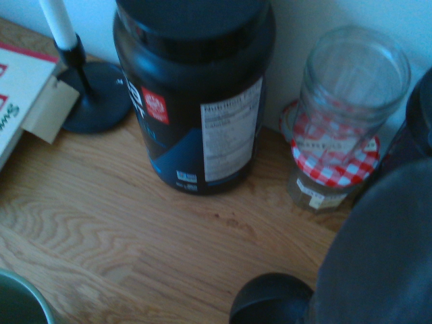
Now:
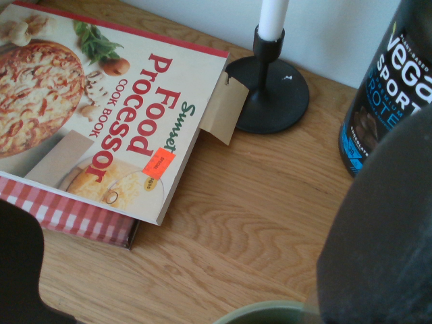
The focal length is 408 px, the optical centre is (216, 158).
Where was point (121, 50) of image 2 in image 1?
out of view
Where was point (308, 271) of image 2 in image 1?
[103, 253]
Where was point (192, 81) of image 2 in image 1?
[21, 86]
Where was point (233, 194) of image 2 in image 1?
[52, 187]
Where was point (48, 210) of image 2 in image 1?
out of view
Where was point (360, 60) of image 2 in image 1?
hidden
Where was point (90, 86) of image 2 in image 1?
out of view
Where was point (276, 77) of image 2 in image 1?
[109, 82]
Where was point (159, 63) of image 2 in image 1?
out of view
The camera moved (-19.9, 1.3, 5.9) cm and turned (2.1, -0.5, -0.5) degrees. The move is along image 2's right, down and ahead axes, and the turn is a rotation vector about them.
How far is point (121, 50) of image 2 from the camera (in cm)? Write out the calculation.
Same point in image 1: out of view, so can't triangulate
Estimated depth ≈ 45.3 cm
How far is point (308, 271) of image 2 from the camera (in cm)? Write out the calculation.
Same point in image 1: (103, 253)
Lens distortion: small
Corrected for the turn = (103, 253) rotated by (-2.1, 0.5, 0.5) degrees = (105, 268)
Shift in x = 105 − 308 = -203 px
Pixels from centre = 105 − 216 = -111 px
Depth = (focal length × move right − pixels from centre × move ahead) ÷ shift = (408 × (-19.9) − (-111) × 5.9) ÷ (-203) = (-8119.2 − (-654.9)) ÷ (-203) = -7464.3 ÷ (-203) = 36.8 cm
